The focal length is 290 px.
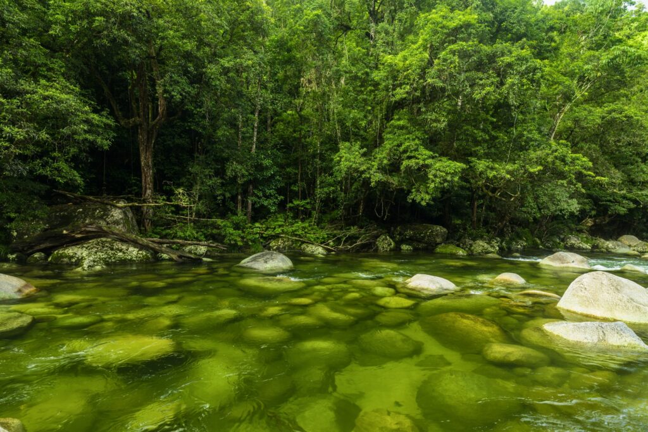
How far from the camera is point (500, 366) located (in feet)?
10.3

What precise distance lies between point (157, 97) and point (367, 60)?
31.1 ft

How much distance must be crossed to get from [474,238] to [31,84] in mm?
18326

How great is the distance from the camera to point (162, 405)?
94.0 inches

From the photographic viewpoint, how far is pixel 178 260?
922 cm

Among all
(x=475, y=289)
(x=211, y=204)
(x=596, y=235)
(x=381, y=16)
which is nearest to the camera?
(x=475, y=289)

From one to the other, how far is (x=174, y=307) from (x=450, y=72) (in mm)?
12329

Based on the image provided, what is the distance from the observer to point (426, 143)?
1327 centimetres

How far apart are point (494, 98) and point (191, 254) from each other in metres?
12.9

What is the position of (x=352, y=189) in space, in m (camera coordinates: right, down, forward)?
(1.49, -1.35, 15.20)

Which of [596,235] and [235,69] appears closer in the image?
[235,69]

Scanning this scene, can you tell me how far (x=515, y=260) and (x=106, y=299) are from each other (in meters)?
14.0

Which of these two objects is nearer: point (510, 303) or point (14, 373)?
point (14, 373)

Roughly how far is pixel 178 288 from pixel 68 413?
13.4 feet

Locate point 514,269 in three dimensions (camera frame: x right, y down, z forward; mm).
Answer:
(6411, 1797, 9898)

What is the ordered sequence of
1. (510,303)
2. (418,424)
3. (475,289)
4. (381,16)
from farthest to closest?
(381,16) → (475,289) → (510,303) → (418,424)

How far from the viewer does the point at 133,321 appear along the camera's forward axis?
4.25 meters

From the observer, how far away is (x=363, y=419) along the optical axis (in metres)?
2.28

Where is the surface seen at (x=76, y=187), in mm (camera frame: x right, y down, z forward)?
(-9483, -1081, 11305)

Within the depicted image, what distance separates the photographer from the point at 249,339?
377cm

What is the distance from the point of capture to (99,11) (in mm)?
8766

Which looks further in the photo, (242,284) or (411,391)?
(242,284)

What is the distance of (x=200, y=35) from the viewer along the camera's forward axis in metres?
10.6
